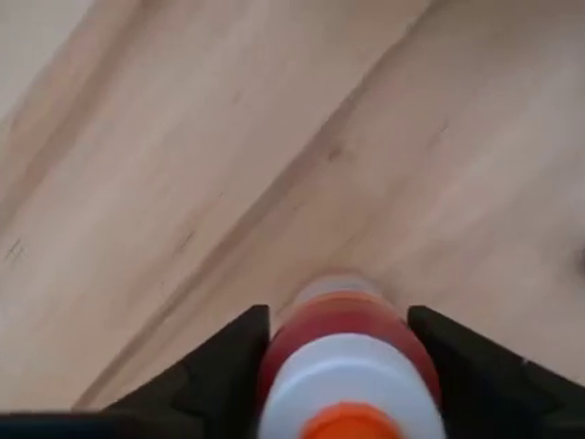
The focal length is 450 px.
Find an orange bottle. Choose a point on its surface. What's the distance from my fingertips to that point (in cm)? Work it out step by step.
Where the fingertips would meet: at (340, 329), depth ≈ 11.0 cm
Orange bottle: at (350, 392), depth ≈ 6.3 cm
Ahead = object depth - fingertip depth = 6.3 - 11.0 = -4.7 cm
Right of the fingertips ≈ -0.3 cm
Down from the fingertips ≈ 0.1 cm
Distance = √(ahead² + right² + down²) = √((-4.7)² + (-0.3)² + 0.1²) = 4.7 cm
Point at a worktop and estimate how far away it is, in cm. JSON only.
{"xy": [130, 165], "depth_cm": 16.2}
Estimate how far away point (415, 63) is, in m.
0.15
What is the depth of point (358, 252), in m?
0.16
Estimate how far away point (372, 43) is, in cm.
15.1
